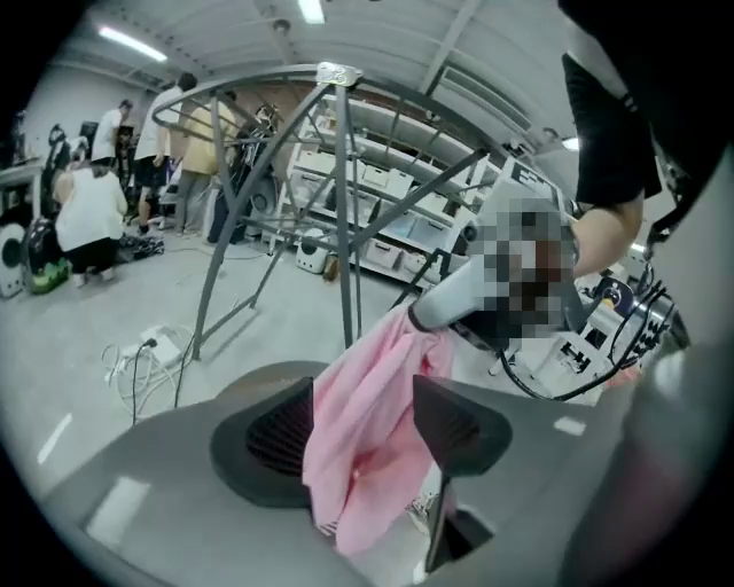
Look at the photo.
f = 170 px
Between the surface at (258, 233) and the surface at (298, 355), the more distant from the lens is the surface at (258, 233).
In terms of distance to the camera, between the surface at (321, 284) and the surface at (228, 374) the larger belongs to the surface at (321, 284).
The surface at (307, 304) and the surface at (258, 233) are 1.7 m apart.
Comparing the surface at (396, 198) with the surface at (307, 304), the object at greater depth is the surface at (396, 198).
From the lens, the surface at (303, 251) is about 1.5 m away.
